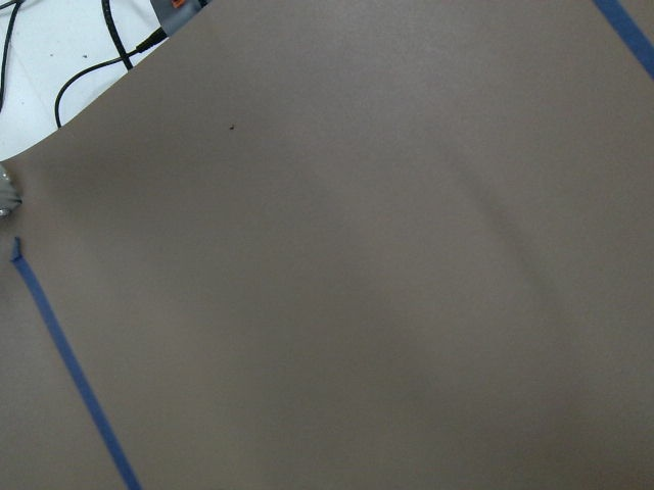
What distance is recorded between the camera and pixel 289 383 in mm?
294

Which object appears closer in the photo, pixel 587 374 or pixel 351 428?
pixel 587 374

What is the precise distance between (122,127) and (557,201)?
0.285 metres

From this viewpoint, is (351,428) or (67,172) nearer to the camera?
(351,428)

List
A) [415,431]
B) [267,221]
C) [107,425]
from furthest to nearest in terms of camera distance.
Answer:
[107,425]
[267,221]
[415,431]

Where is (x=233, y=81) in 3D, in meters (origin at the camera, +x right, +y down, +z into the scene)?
(-0.062, -0.107, 0.311)

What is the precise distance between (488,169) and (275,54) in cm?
15.3

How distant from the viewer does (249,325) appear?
0.302 metres

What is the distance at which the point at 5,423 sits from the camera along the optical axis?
34.6 cm

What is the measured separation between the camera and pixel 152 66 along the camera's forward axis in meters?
0.326

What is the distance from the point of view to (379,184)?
286 mm

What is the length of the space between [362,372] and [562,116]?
0.185m

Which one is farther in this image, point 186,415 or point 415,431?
point 186,415

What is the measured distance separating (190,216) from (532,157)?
215mm

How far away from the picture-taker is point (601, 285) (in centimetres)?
25.4

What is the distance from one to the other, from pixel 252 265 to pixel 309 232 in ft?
0.141

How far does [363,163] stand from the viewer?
289 mm

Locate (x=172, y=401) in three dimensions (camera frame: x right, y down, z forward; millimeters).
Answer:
(-104, 105, 313)

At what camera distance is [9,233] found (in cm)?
35.0

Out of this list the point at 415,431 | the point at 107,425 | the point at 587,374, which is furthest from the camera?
the point at 107,425

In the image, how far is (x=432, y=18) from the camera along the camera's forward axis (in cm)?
28.1

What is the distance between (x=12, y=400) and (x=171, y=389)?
132mm

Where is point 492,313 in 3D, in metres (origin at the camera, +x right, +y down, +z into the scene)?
(0.092, 0.040, 0.266)
